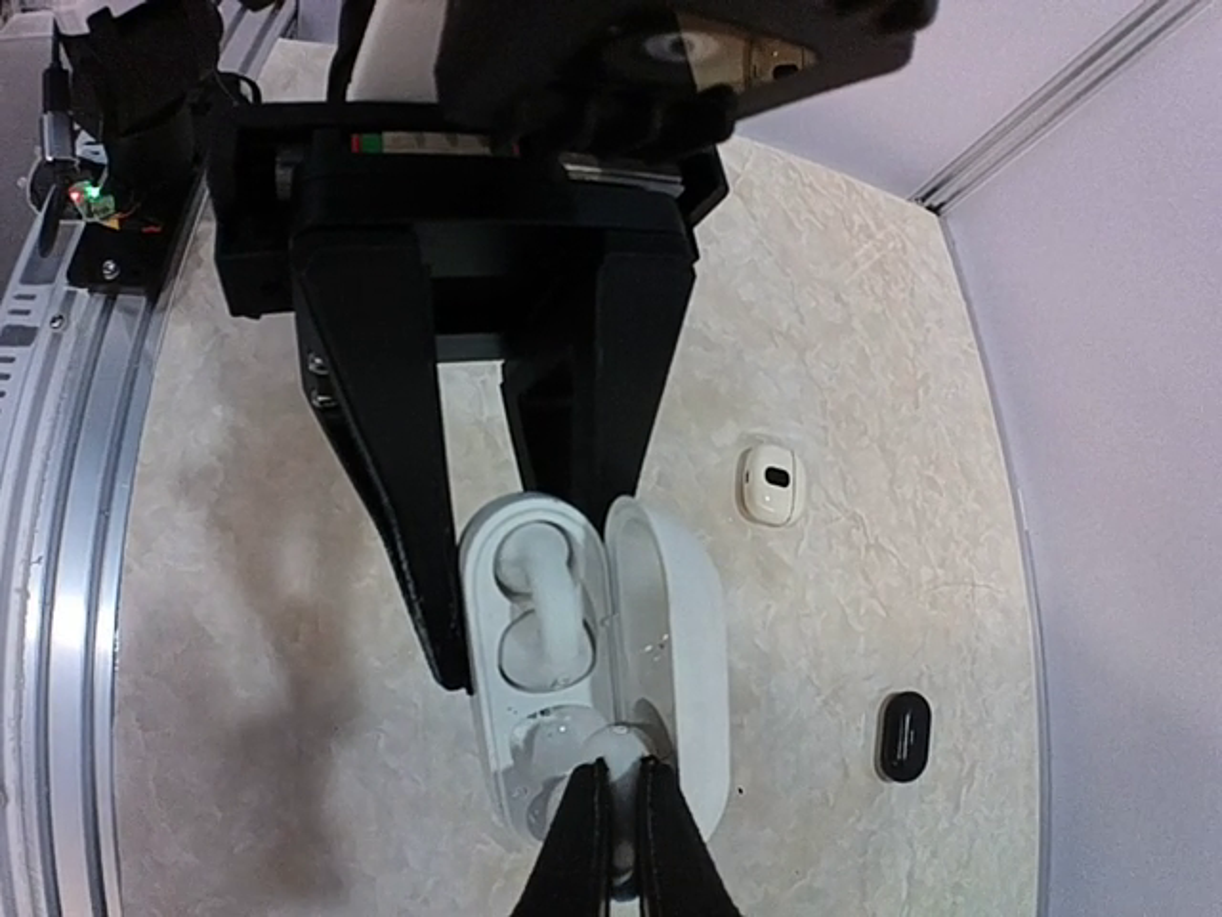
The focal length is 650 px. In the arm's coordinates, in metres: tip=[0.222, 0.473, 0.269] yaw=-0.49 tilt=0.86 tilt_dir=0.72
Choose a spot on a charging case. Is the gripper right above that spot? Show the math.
Charging case: at (652, 696)
Going straight down, the gripper lands at: (622, 791)
Offset right in the picture: about 0.005 m
Offset up in the picture: about 0.015 m
Picture right, in the arm's axes = (cos(yaw), sin(yaw)) = (cos(-0.49), sin(-0.49)) = (0.882, -0.471)
Picture up, in the arm's axes = (-sin(yaw), cos(yaw)) = (0.471, 0.882)
Move = offset right * picture right + offset up * picture up = 0.005 * (0.882, -0.471) + 0.015 * (0.471, 0.882) = (0.011, 0.011) m
Target = tip + move = (0.222, 0.473) + (0.011, 0.011) = (0.233, 0.484) m
Length of the move = sqrt(0.011^2 + 0.011^2) = 0.016 m
Lined up (within 0.02 m)? 0.016 < 0.02, so yes
